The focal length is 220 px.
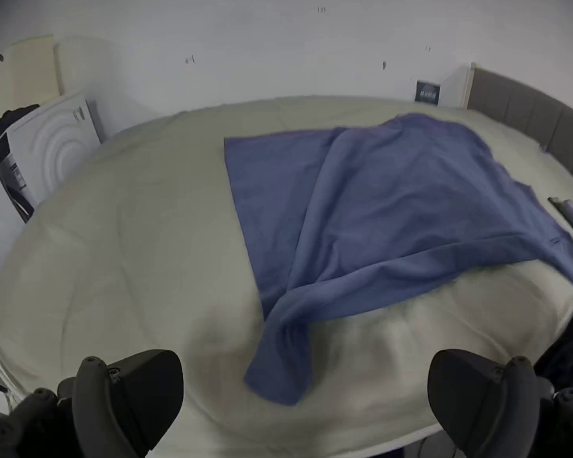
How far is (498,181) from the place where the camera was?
265mm

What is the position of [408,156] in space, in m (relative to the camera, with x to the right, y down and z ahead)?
(0.198, -0.124, 0.322)

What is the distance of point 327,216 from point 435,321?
156mm

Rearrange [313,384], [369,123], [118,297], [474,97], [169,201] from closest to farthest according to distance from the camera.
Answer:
1. [313,384]
2. [118,297]
3. [169,201]
4. [369,123]
5. [474,97]

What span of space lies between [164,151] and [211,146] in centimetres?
13.9

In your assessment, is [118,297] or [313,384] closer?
[313,384]

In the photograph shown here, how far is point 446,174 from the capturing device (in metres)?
0.283

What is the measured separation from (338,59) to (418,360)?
4.012 ft

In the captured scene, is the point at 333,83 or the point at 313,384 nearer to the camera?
the point at 313,384

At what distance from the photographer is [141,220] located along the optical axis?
0.942 ft

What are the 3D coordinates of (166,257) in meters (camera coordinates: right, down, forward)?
(-0.137, 0.030, 0.230)

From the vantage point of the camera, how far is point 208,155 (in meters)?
0.400

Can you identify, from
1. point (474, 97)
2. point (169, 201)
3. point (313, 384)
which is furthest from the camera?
point (474, 97)

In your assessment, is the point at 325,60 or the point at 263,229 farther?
the point at 325,60

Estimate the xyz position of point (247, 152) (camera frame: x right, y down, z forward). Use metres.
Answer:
(-0.071, -0.136, 0.379)

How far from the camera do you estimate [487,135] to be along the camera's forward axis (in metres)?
0.429

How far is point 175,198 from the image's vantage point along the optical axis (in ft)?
1.017

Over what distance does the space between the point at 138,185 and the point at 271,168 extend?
263 mm

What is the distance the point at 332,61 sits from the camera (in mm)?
894

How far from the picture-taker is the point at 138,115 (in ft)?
3.201

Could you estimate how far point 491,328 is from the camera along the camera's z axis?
0.442 ft

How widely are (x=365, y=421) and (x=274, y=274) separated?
0.148 metres

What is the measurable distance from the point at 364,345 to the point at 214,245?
0.178 metres
